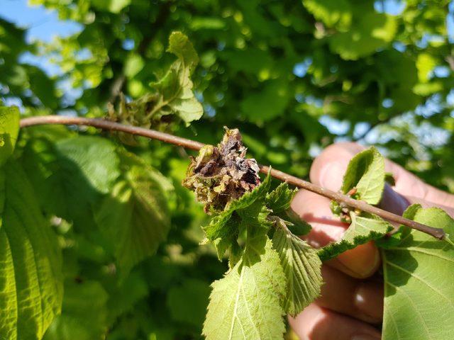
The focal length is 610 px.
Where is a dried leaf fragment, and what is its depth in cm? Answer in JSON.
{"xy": [222, 173], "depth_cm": 19.2}
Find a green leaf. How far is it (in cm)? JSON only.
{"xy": [135, 212], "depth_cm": 27.4}
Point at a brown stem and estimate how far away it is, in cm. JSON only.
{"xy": [264, 169], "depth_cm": 20.0}
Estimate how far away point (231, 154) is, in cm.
19.6
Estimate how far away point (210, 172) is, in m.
0.193
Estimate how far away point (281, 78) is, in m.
0.359
